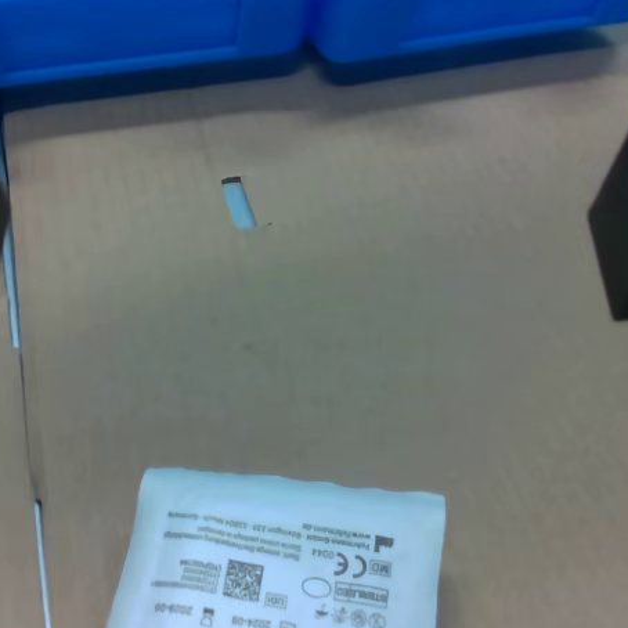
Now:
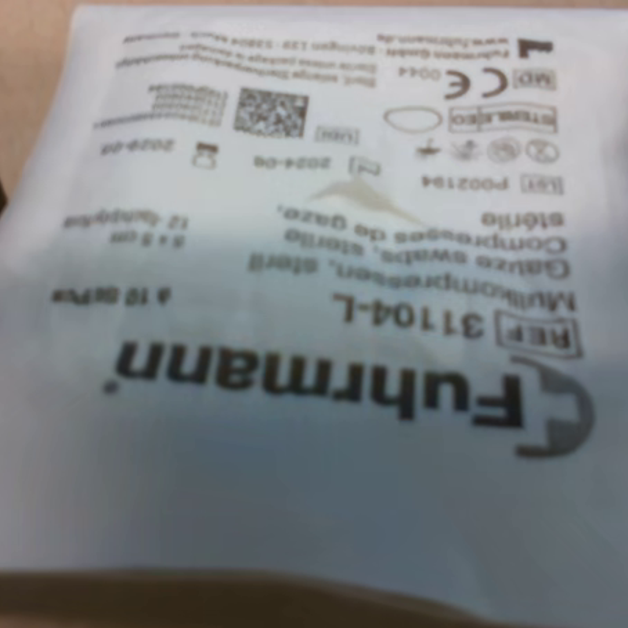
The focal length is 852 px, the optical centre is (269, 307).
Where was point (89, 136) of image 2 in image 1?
[149, 592]
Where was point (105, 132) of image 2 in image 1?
[157, 591]
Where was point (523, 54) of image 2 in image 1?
[376, 548]
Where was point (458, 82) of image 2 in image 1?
[342, 563]
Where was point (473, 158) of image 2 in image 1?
[343, 621]
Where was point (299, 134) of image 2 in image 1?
[256, 599]
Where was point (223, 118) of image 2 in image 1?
[218, 586]
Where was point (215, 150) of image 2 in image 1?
[212, 612]
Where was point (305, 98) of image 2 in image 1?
[261, 568]
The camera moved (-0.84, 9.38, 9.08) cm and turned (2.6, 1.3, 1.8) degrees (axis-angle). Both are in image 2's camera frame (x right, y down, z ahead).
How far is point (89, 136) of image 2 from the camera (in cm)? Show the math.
Match in image 1: (149, 592)
Lens distortion: small
Corrected for the turn = (149, 592) rotated by (-2.6, -1.3, -1.8) degrees = (137, 641)
Disparity in y = 641 - 136 = 505 px
Pixels from centre = 641 - 307 = 334 px
Depth = (focal length * move down - pixels from centre * move ahead) / disparity = (852 * 9.38 - 334 * 9.08) / 505 = (7991.76 - 3032.72) / 505 = 4959.04 / 505 = 9.8 cm
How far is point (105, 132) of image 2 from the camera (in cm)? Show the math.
Match in image 1: (157, 591)
Lens distortion: small
Corrected for the turn = (157, 591) rotated by (-2.6, -1.3, -1.8) degrees = (145, 639)
Disparity in y = 639 - 132 = 507 px
Pixels from centre = 639 - 307 = 332 px
Depth = (focal length * move down - pixels from centre * move ahead) / disparity = (852 * 9.38 - 332 * 9.08) / 507 = (7991.76 - 3014.56) / 507 = 4977.2 / 507 = 9.8 cm
